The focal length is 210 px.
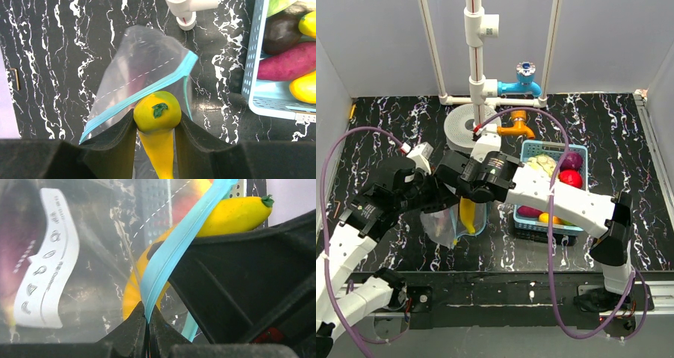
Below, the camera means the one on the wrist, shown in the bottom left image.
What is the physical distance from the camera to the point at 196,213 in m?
0.124

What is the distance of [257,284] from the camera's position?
0.102 metres

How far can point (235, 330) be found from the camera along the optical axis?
0.107 meters

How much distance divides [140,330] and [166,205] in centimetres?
36.6

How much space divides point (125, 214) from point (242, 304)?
11.97 inches

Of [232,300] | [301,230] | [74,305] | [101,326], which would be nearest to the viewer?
[301,230]

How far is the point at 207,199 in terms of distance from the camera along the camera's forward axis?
0.126 meters

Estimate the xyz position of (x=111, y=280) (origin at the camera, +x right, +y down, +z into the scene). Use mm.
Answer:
(-78, 20, 363)

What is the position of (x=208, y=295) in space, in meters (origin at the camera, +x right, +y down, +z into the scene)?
(0.028, 0.015, 0.118)

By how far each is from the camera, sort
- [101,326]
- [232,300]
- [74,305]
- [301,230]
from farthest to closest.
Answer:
1. [101,326]
2. [74,305]
3. [232,300]
4. [301,230]

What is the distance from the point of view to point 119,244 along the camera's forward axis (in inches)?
14.51

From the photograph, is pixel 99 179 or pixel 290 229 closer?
pixel 290 229

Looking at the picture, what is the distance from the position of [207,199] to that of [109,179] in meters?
0.271

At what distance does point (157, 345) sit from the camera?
0.248 ft

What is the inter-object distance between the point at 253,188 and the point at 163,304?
44.3 cm

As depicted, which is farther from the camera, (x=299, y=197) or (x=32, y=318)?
(x=299, y=197)

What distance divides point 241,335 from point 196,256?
0.156 ft

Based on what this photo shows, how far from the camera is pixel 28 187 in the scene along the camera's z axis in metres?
0.280

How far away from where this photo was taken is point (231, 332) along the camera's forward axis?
0.109 m

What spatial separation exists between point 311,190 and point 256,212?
2.235 feet

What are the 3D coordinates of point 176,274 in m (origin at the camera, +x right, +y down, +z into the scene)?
(0.011, 0.004, 0.131)

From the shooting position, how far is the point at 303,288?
77mm

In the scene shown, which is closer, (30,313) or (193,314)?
(193,314)
